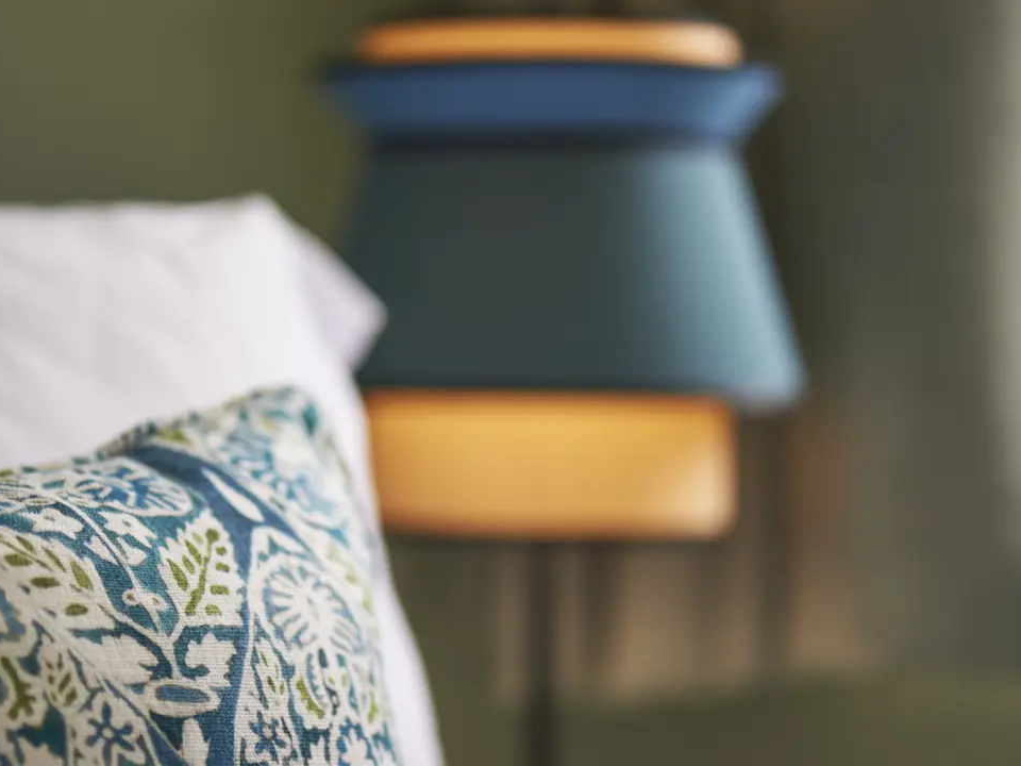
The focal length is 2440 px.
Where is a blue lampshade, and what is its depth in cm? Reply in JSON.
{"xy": [566, 230], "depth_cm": 153.2}
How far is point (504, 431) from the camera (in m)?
1.58
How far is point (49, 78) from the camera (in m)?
1.61
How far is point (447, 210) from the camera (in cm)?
155.0
